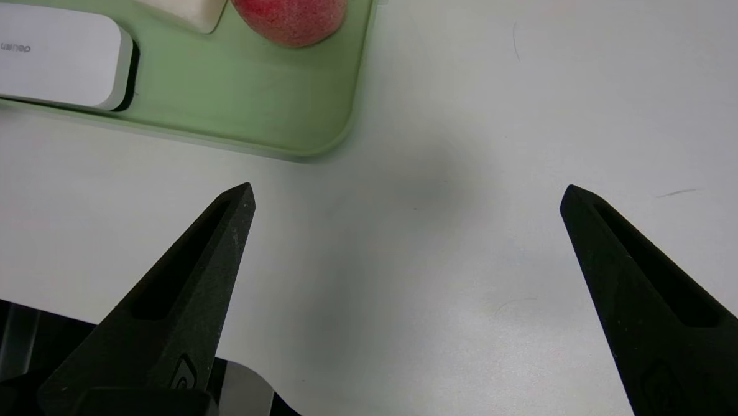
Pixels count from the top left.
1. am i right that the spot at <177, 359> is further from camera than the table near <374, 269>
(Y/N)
N
